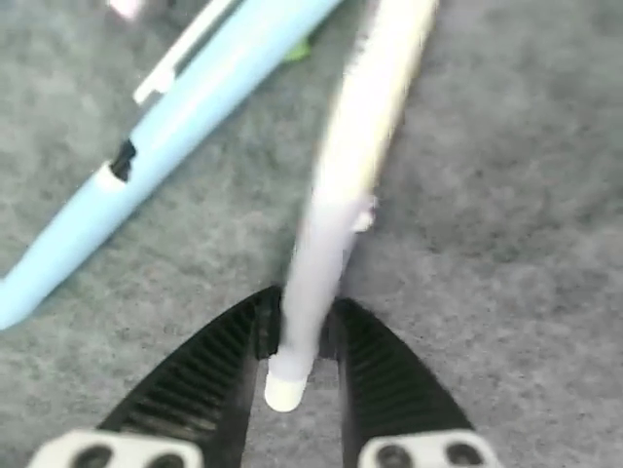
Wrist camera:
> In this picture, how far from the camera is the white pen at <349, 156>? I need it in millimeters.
98
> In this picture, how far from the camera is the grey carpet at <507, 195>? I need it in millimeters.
103
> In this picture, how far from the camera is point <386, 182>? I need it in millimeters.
103
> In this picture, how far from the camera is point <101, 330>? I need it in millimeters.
129
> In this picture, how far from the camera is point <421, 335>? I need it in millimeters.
123
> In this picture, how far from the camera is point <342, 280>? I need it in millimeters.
116
